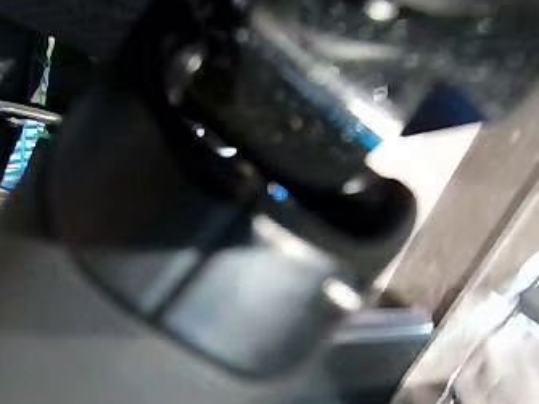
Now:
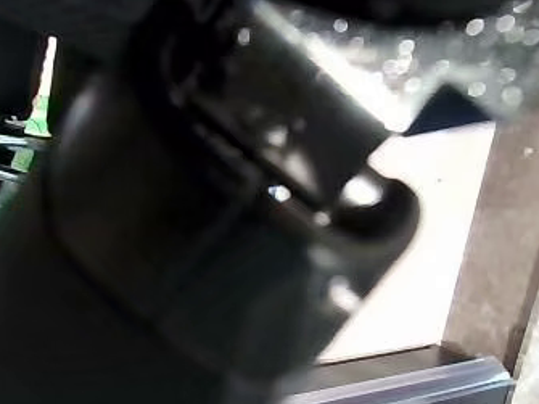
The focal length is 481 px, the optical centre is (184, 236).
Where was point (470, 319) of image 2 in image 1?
[416, 274]
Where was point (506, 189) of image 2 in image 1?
[485, 165]
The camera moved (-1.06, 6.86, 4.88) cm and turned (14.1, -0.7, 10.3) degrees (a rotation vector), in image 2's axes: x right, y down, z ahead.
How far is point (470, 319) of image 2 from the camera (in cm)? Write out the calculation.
Match in image 1: (416, 274)
Lens distortion: small
With the camera's turn undone = (416, 274) rotated by (-14.1, 0.7, -10.3) degrees = (447, 352)
Shift in y = 352 - 319 = 33 px
Pixels from centre = 352 - 236 = 116 px
Depth = (focal length × move down - pixels from centre × move ahead) / shift = (481 × 6.86 - 116 × 4.88) / 33 = (3299.66 - 566.08) / 33 = 2733.58 / 33 = 82.8 cm
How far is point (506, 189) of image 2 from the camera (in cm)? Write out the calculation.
Match in image 1: (485, 165)
Lens distortion: small
With the camera's turn undone = (485, 165) rotated by (-14.1, 0.7, -10.3) degrees = (480, 231)
Shift in y = 231 - 189 = 42 px
Pixels from centre = 231 - 236 = -5 px
Depth = (focal length × move down - pixels from centre × move ahead) / shift = (481 × 6.86 - (-5) × 4.88) / 42 = (3299.66 - (-24.4)) / 42 = 3324.06 / 42 = 79.1 cm
